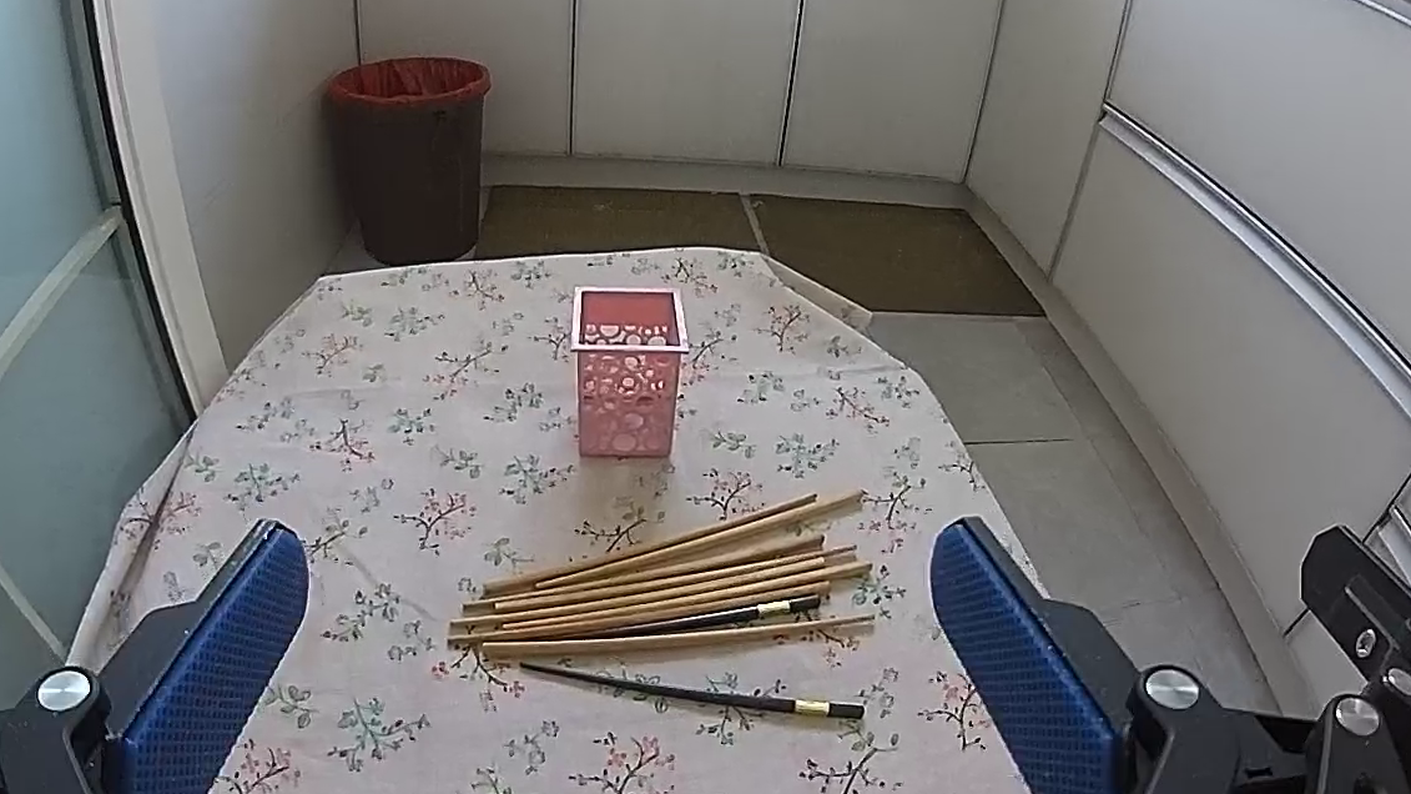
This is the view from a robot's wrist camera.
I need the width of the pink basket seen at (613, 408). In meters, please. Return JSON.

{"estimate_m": 0.068}

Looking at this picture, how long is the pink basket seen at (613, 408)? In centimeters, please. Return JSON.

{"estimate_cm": 12.0}

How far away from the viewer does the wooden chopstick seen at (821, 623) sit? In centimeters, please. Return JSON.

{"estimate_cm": 43.3}

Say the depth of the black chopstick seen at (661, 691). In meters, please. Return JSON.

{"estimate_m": 0.395}

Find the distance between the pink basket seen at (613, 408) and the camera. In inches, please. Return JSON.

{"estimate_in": 20.7}

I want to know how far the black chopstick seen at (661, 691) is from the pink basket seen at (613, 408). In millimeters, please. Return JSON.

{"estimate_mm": 199}

